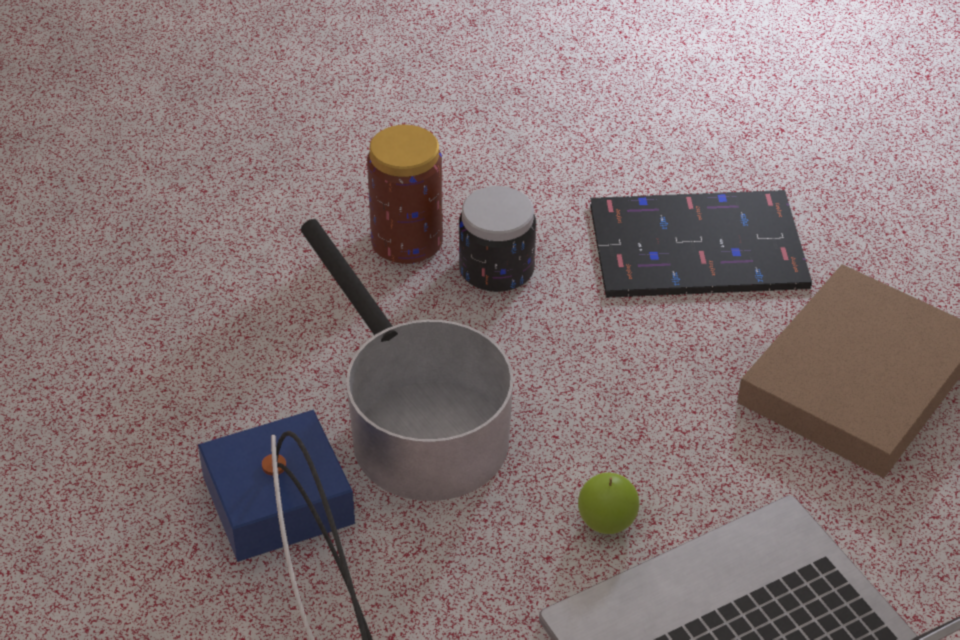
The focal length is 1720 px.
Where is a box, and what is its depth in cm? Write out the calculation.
Position in the image: (857, 370)
Edges: (785, 328), (937, 406)
Size in the image = √((937 − 785)² + (406 − 328)²) = 171 px
Physical size ≈ 18.2 cm
Depth = focal length × physical size ÷ size in the image = 1720 × 18.2 ÷ 171 = 183.1 cm
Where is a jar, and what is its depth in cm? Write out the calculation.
Position in the image: (497, 239)
Edges: (498, 186), (498, 291)
Size in the image = 291 − 186 = 105 px
Physical size ≈ 11.9 cm
Depth = focal length × physical size ÷ size in the image = 1720 × 11.9 ÷ 105 = 194.9 cm
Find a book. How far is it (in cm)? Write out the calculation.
Position in the image: (698, 244)
Edges: (597, 247), (799, 239)
Size in the image = √((799 − 597)² + (247 − 239)²) = 202 px
Physical size ≈ 24.0 cm
Depth = focal length × physical size ÷ size in the image = 1720 × 24.0 ÷ 202 = 204.4 cm
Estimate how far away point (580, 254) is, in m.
2.026
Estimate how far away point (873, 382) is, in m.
1.829
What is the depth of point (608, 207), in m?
2.069
